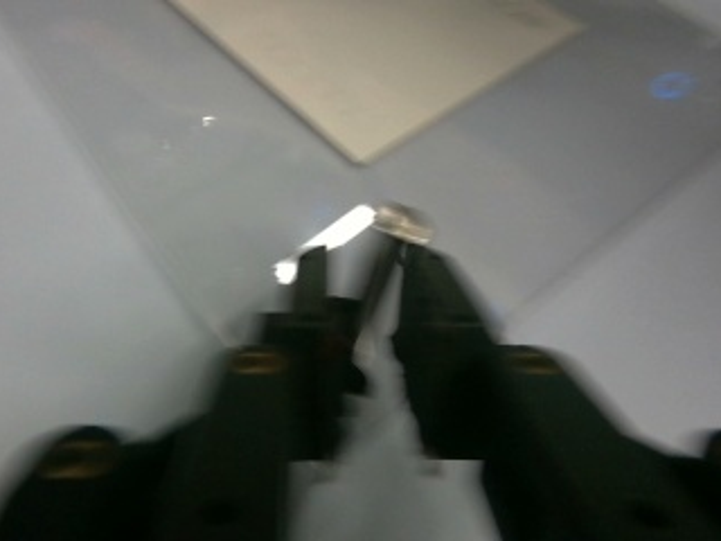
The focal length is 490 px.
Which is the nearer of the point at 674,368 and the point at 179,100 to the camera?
the point at 674,368

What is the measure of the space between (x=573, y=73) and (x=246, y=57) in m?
0.129

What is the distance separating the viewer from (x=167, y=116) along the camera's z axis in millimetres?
157

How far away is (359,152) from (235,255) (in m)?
0.056

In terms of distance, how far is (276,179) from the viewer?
0.151 meters

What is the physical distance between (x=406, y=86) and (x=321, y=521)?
0.483 ft

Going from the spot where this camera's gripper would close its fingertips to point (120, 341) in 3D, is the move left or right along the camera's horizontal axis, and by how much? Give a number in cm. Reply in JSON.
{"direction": "left", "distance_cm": 5.9}

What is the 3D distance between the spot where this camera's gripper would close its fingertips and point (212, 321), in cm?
3.9

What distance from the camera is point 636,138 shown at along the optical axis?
0.187 m

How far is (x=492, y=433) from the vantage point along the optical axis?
7.1cm

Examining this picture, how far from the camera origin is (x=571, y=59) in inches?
8.17

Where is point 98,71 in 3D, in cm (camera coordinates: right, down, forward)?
(-9.2, -7.0, 16.3)

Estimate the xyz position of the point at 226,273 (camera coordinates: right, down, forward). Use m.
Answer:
(-0.037, 0.001, 0.131)

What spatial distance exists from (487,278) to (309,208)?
56mm

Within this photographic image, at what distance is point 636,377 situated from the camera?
135 mm

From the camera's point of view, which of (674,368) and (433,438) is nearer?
(433,438)

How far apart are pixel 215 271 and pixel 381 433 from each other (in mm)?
61

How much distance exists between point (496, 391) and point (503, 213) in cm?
9.8

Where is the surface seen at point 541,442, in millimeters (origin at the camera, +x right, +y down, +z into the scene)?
(21, 20, 58)

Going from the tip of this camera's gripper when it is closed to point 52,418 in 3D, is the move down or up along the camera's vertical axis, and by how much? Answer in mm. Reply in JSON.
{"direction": "down", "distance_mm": 26}

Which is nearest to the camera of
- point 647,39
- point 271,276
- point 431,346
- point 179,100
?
point 431,346

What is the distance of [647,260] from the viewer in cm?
15.7

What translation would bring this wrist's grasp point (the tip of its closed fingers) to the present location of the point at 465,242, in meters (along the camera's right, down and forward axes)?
(0.031, -0.016, 0.035)

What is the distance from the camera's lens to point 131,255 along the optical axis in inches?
5.07

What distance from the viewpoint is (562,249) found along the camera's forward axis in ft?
0.504

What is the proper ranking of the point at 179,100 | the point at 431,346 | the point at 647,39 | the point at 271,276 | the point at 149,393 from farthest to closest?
1. the point at 647,39
2. the point at 179,100
3. the point at 271,276
4. the point at 149,393
5. the point at 431,346
